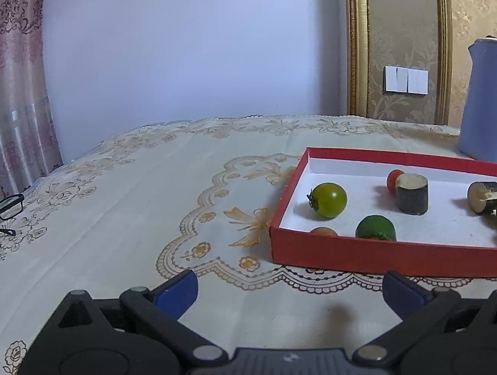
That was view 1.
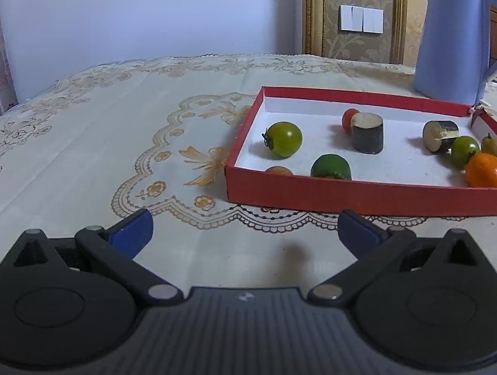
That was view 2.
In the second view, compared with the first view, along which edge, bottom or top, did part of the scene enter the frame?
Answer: bottom
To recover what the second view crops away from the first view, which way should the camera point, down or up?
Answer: up
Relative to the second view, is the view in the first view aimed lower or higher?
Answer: higher
